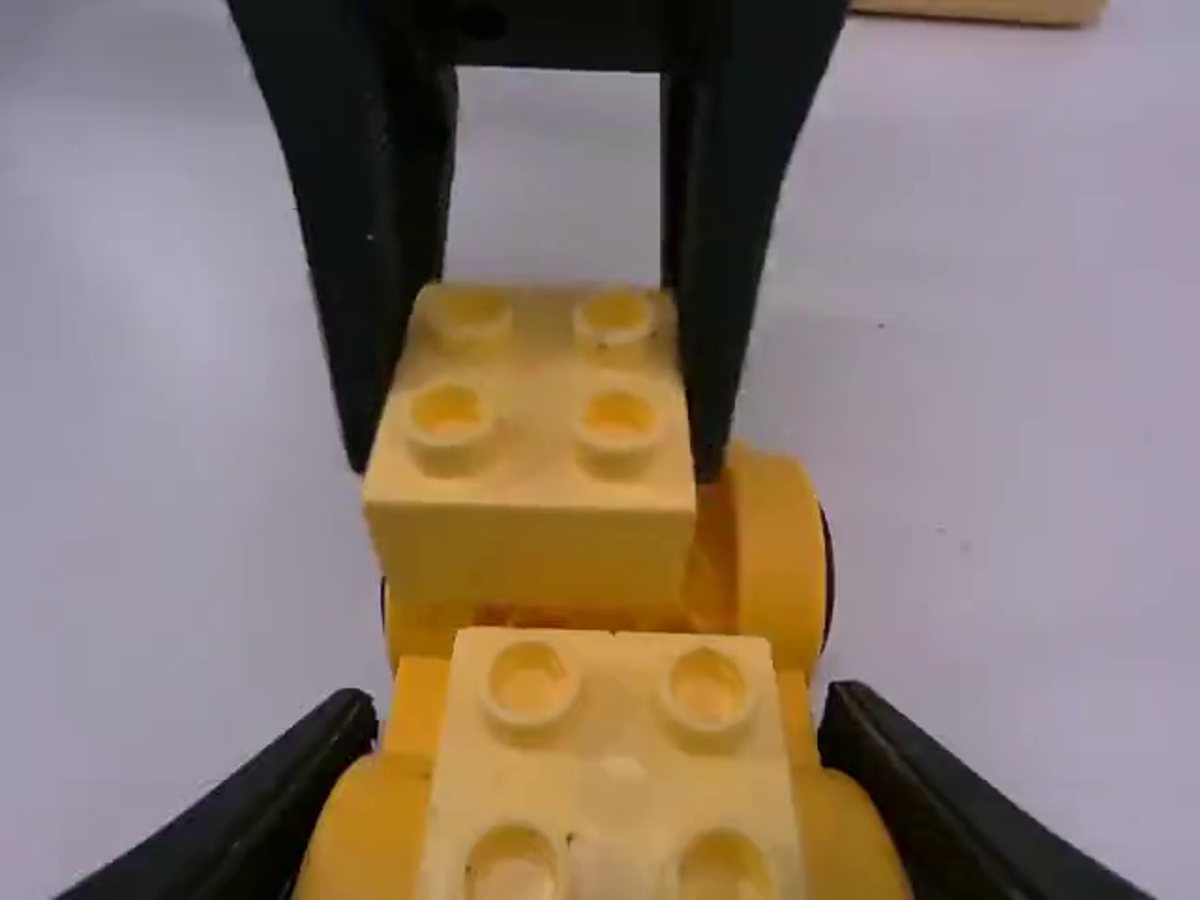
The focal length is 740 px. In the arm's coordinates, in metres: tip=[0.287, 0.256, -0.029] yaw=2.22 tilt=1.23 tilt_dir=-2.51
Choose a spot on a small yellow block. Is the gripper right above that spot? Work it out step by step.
Small yellow block: pixel (614, 764)
Spot straight below the gripper: (607, 728)
Error right in the image ≈ -0.001 m
Error up in the image ≈ -0.017 m
Image right, in the arm's axes = (cos(yaw), sin(yaw)) = (cos(2.22), sin(2.22)) = (-0.605, 0.797)
Image up, in the arm's axes = (-sin(yaw), cos(yaw)) = (-0.797, -0.605)
Move = error right * image right + error up * image up = -0.001 * (-0.605, 0.797) + (-0.017) * (-0.797, -0.605) = (0.014, 0.009) m
Target = tip + move = (0.287, 0.256) + (0.014, 0.009) = (0.301, 0.265) m
Length of the move = sqrt(0.014^2 + 0.009^2) = 0.017 m
Lined up (within 0.02 m)? 0.017 < 0.02, so yes
